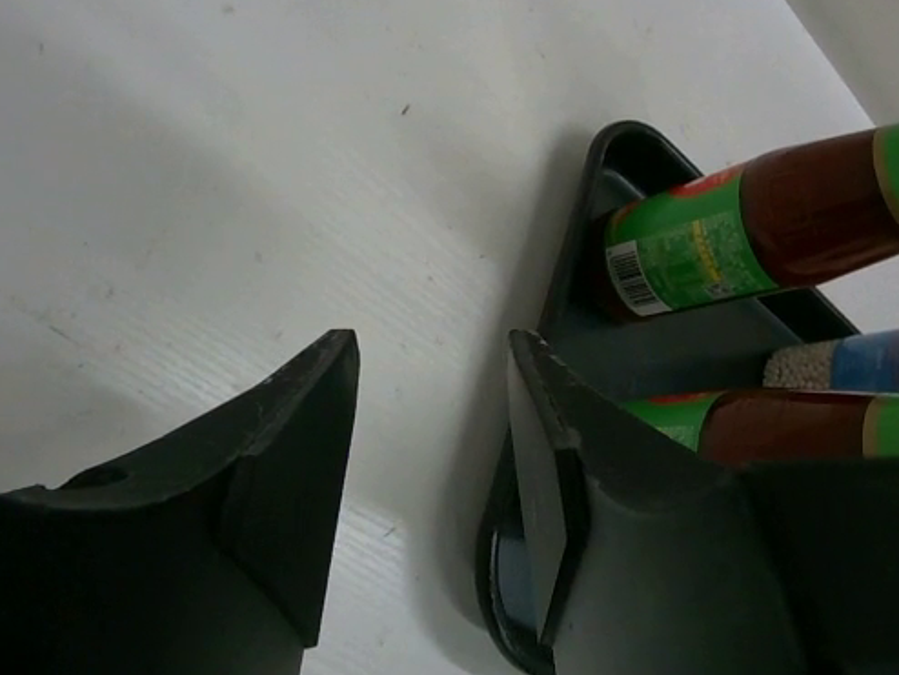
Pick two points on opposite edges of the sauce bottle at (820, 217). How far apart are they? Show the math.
Real span ≈ 4.8 cm
Endpoints: (804, 144), (834, 277)
Span in the image = √((834 − 804)² + (277 − 144)²) = 136 px
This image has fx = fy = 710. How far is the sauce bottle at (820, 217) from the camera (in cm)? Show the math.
Distance from the camera = focal length × real span ÷ span in the image = 710 × 4.8 ÷ 136 = 25.1 cm
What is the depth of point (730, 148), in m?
0.43
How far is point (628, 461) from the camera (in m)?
0.08
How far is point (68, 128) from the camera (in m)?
0.20
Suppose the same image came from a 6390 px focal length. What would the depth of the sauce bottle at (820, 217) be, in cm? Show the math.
Distance from the camera = focal length × real span ÷ span in the image = 6390 × 4.8 ÷ 136 = 225.5 cm
